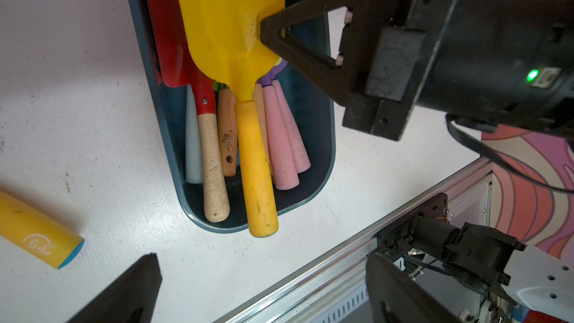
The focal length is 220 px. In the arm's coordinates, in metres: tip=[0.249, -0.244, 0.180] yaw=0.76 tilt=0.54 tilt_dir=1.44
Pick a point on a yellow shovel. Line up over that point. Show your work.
Yellow shovel: pixel (253, 140)
Where the gripper would land: (209, 190)
Gap right in the image ~ 0.029 m
Gap up in the image ~ 0.042 m
Image right, in the arm's axes = (cos(yaw), sin(yaw)) = (cos(0.76), sin(0.76)) = (0.725, 0.689)
Image up, in the arm's axes = (-sin(yaw), cos(yaw)) = (-0.689, 0.725)
Move = gap right * image right + gap up * image up = 0.029 * (0.725, 0.689) + 0.042 * (-0.689, 0.725) = (-0.008, 0.050) m
Target = tip + move = (0.249, -0.244) + (-0.008, 0.050) = (0.241, -0.194) m
Distance to move = sqrt((-0.008)**2 + 0.050**2) = 0.051 m
Already lined up (within 0.02 m)? 0.051 >= 0.02, so no
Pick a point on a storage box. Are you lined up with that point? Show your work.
Storage box: pixel (321, 140)
Where the gripper would land: (209, 190)
Gap right in the image ~ 0.127 m
Gap up in the image ~ 0.032 m
Image right, in the arm's axes = (cos(yaw), sin(yaw)) = (cos(0.76), sin(0.76)) = (0.725, 0.689)
Image up, in the arm's axes = (-sin(yaw), cos(yaw)) = (-0.689, 0.725)
Move = gap right * image right + gap up * image up = 0.127 * (0.725, 0.689) + 0.032 * (-0.689, 0.725) = (0.070, 0.111) m
Target = tip + move = (0.249, -0.244) + (0.070, 0.111) = (0.319, -0.133) m
Distance to move = sqrt(0.070**2 + 0.111**2) = 0.131 m
Lined up (within 0.02 m)? 0.131 >= 0.02, so no
